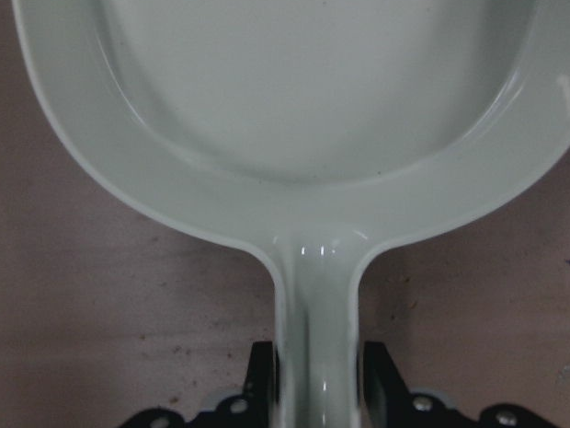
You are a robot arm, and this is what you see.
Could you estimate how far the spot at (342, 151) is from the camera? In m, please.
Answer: 0.204
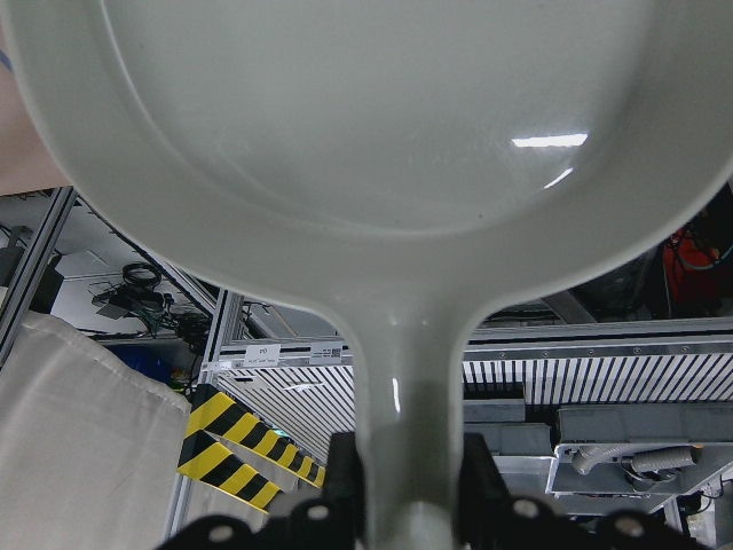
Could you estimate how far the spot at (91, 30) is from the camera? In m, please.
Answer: 0.176
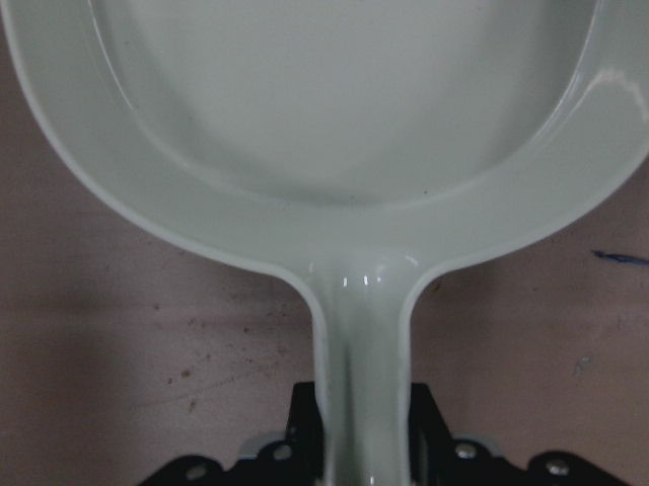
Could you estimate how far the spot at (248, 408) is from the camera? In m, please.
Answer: 0.260
